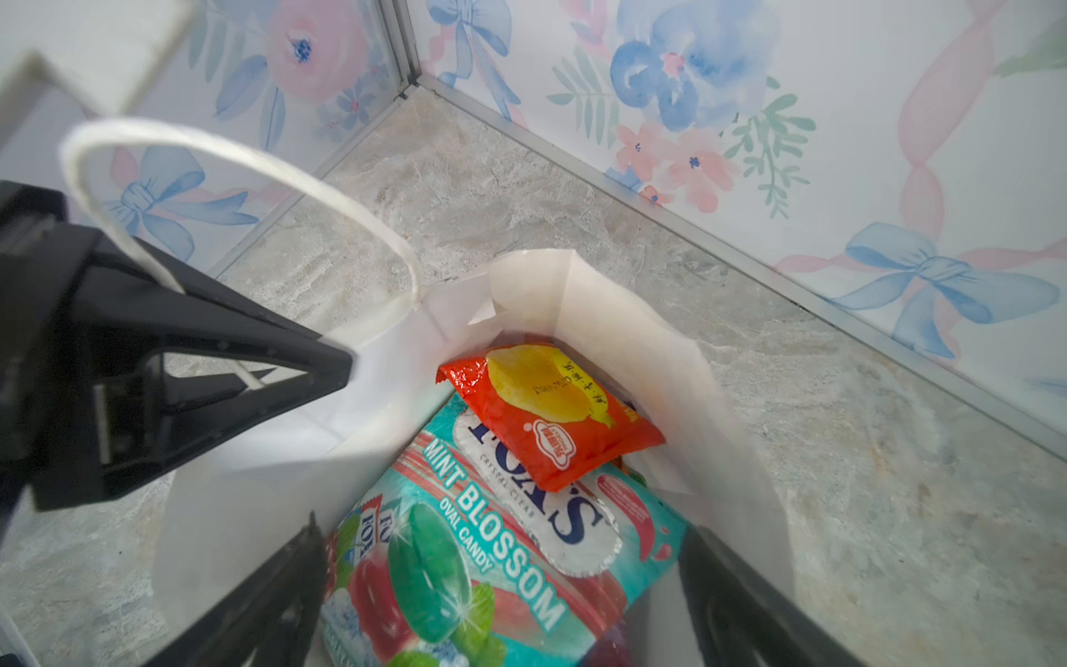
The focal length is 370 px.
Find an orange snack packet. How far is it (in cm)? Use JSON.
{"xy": [564, 427], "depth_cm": 17.4}
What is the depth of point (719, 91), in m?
0.35
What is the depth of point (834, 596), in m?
0.33
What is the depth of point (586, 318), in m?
0.17
